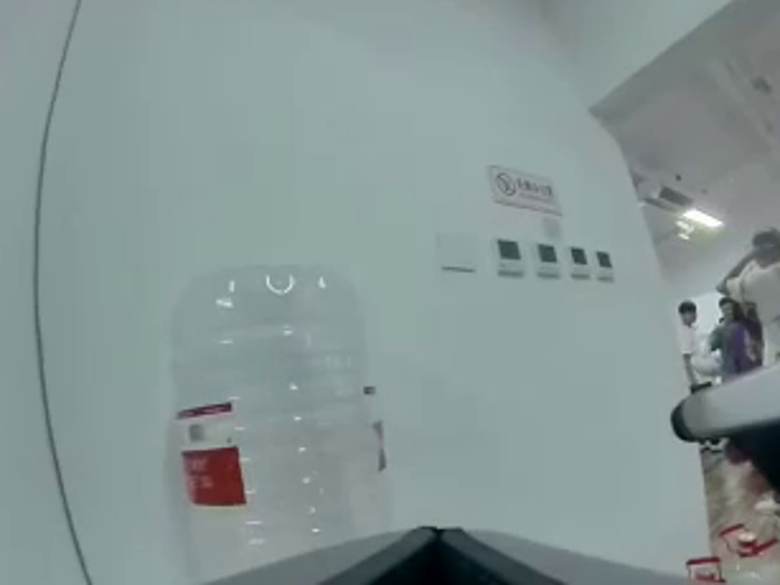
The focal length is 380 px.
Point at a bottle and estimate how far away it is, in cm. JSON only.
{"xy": [270, 423], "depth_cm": 36.5}
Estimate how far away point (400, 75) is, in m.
0.887
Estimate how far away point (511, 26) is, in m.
1.246
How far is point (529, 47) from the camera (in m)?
1.260
